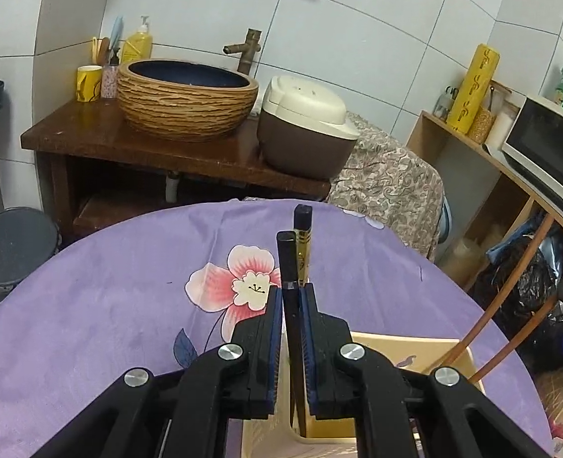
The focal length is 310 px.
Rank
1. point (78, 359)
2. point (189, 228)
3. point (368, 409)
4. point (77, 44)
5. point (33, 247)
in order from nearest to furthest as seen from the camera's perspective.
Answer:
point (368, 409) → point (78, 359) → point (189, 228) → point (33, 247) → point (77, 44)

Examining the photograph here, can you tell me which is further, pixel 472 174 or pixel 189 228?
pixel 472 174

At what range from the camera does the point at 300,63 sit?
0.944 meters

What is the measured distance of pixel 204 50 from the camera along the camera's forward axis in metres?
0.868

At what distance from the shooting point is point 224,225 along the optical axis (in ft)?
1.450

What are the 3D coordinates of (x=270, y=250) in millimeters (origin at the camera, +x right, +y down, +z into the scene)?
(-16, 31, 442)

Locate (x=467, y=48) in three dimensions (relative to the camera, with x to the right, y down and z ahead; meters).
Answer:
(0.774, -0.745, 0.930)

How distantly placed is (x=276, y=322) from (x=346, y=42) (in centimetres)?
108.8

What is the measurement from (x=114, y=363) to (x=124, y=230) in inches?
7.81

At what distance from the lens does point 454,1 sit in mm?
798

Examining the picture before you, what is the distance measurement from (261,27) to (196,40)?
0.223 meters

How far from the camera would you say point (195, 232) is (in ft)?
1.372

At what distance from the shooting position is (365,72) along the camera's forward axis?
985mm

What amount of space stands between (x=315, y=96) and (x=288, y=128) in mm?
94

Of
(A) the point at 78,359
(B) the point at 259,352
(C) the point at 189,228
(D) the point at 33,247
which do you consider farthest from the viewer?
(D) the point at 33,247

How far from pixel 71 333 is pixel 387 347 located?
296mm

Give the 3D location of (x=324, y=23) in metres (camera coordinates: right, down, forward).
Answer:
(0.143, -0.697, 0.856)

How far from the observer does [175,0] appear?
0.736 m

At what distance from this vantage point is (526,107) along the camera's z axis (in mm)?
692

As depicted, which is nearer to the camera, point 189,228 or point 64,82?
point 189,228

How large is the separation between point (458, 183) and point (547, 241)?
572mm

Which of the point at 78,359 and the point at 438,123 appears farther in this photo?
the point at 438,123

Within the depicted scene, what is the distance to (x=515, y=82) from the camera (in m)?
0.796
